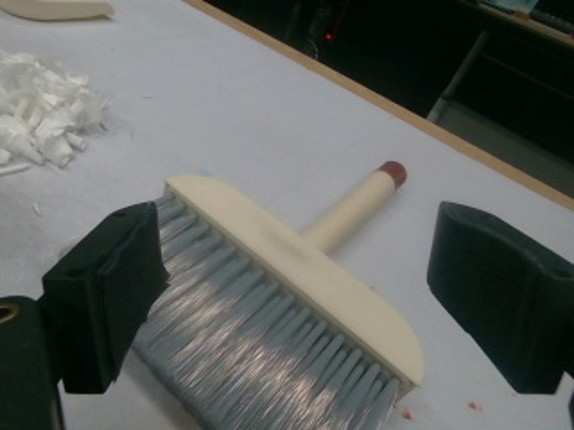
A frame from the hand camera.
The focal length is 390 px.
Query: The point at column 460, row 162 and the brush at column 289, row 296: which of them is farther from the lens? Return JSON.
Result: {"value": "point at column 460, row 162"}
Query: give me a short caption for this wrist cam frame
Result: Gripper over a brush on a table
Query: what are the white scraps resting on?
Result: the pale table surface
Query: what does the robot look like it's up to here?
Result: It seems to be about to grasp the brush, perhaps to sweep up the white scraps.
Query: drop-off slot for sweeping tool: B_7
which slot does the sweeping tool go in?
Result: B_7
